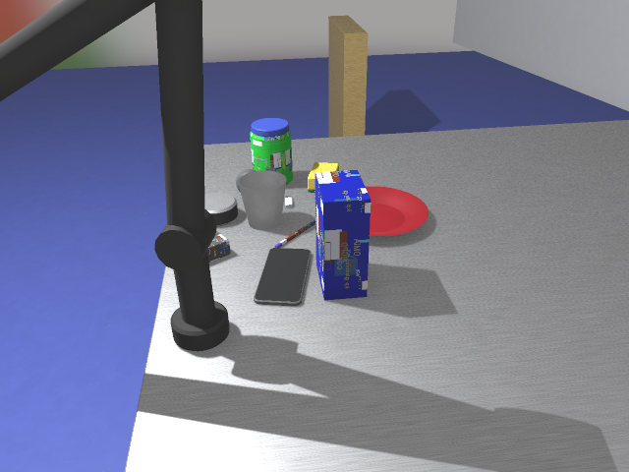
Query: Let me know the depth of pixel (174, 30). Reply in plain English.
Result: About 21.4 in.
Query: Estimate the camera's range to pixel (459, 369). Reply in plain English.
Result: Pixel (459, 369) sits about 28.0 in away.
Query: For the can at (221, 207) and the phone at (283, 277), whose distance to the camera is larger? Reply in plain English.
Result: The can, I'd say.
